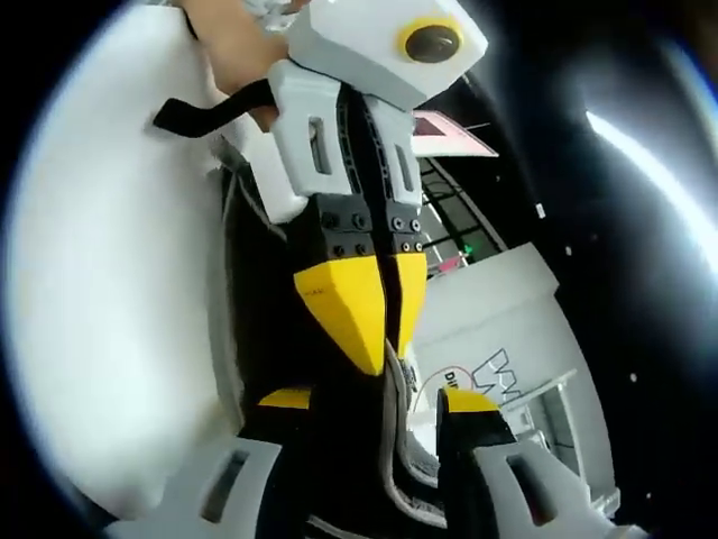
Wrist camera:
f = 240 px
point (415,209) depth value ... 117 mm.
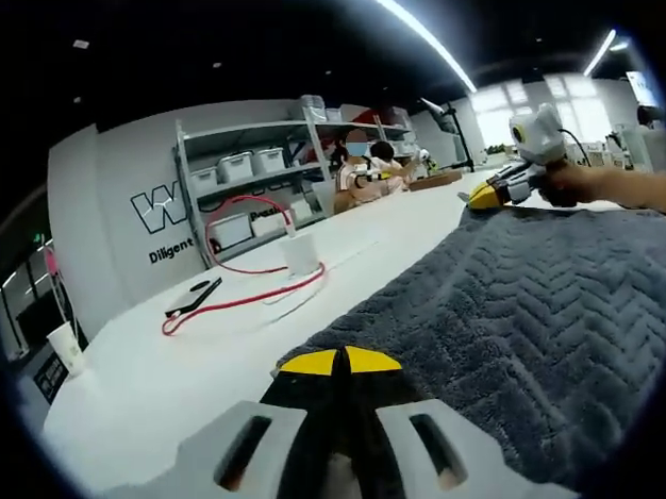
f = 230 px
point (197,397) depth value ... 118 mm.
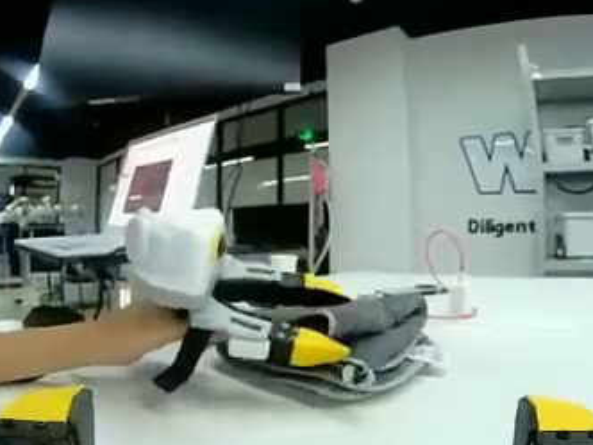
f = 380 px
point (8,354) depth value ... 256 mm.
